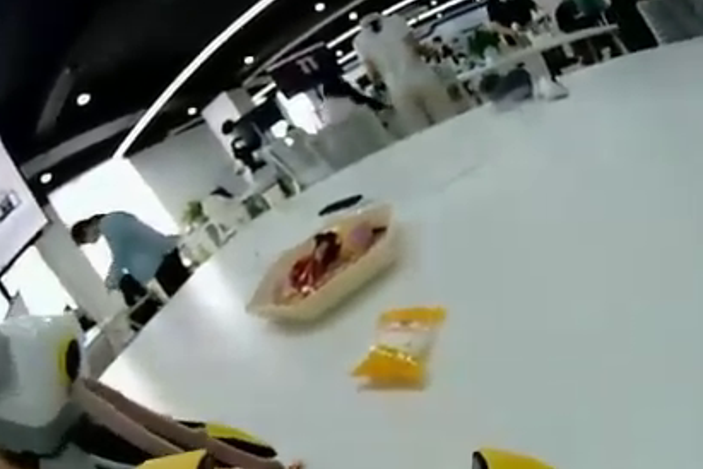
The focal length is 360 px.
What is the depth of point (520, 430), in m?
0.154
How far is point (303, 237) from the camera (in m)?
0.690
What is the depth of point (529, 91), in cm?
67.5
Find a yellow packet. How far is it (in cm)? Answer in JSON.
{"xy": [395, 363], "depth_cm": 22.9}
